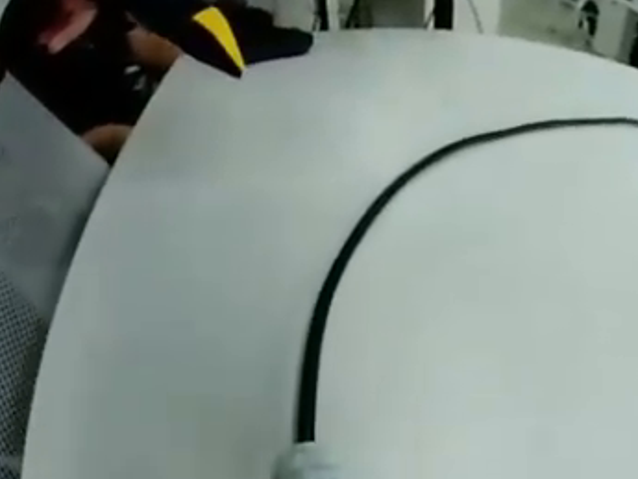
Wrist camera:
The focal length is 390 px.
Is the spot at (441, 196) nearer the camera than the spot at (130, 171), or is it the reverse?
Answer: spot at (441, 196)
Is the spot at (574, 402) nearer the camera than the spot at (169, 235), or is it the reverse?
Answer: spot at (574, 402)
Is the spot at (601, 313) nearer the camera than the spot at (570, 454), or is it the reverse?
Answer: spot at (570, 454)
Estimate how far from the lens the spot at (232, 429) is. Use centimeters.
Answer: 13.4
